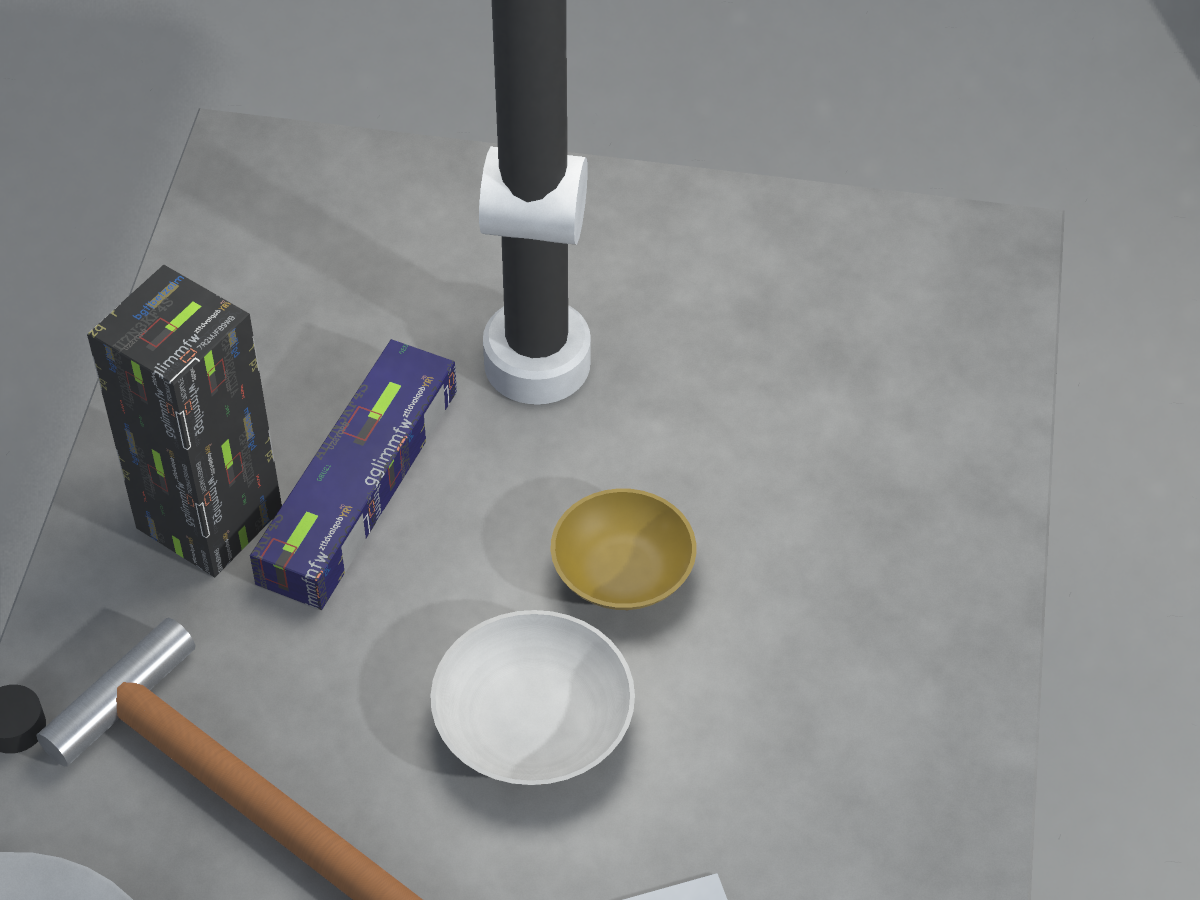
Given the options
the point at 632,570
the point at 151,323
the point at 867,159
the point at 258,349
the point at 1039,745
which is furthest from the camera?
the point at 867,159

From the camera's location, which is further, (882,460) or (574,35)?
(574,35)

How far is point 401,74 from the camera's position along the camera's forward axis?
2.89 meters

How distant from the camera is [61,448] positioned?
99.44 inches

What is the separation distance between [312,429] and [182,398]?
225mm

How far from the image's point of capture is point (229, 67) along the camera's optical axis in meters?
2.89

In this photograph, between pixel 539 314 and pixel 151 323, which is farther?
pixel 539 314

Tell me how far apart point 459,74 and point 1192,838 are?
1.29 metres

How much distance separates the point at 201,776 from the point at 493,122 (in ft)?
5.06

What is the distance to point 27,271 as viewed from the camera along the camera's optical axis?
2.68 metres

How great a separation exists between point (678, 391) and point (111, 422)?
1.304 feet

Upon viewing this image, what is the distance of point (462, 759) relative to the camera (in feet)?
4.64

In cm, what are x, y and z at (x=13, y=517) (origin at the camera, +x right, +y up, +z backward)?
(-61.9, -7.1, -246.9)

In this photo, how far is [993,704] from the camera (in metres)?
1.47

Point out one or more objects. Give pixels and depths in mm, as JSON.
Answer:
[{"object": "box", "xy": [354, 475], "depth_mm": 1536}]

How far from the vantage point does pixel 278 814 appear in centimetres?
139.3

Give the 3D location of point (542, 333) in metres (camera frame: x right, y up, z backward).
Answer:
(-0.039, 0.079, -1.579)

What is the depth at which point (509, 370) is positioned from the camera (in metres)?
1.59
